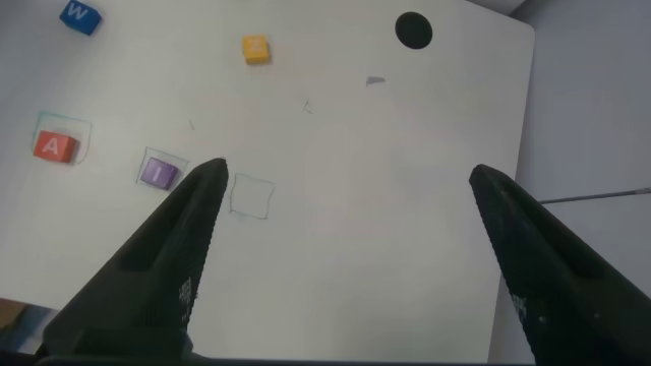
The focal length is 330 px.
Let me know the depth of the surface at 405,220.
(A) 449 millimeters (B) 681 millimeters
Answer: (A)
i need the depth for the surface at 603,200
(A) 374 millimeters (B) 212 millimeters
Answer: (A)
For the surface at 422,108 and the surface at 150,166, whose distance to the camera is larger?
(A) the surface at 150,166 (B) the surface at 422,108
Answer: (B)
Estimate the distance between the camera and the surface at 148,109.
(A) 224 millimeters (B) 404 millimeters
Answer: (B)
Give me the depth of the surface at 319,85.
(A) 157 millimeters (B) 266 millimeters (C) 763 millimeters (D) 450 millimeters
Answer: (D)
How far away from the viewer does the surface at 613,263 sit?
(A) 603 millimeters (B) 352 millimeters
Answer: (B)
